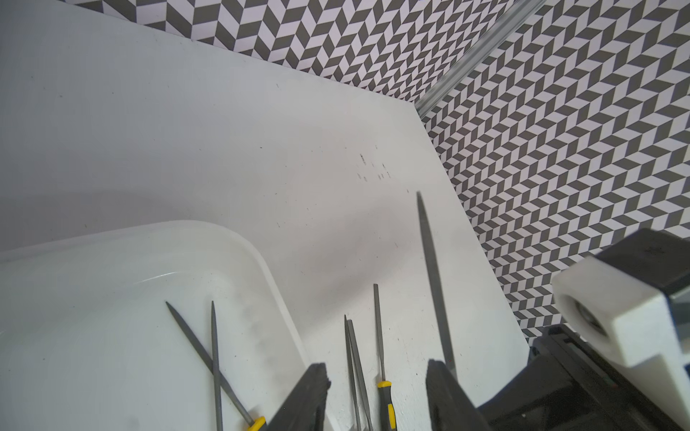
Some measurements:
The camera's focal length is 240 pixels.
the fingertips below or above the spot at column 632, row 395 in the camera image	above
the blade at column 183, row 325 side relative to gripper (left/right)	left
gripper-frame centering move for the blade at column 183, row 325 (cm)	left: 15 / down: 8
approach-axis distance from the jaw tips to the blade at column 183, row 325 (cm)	8
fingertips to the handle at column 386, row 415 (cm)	3
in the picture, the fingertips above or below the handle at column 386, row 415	above
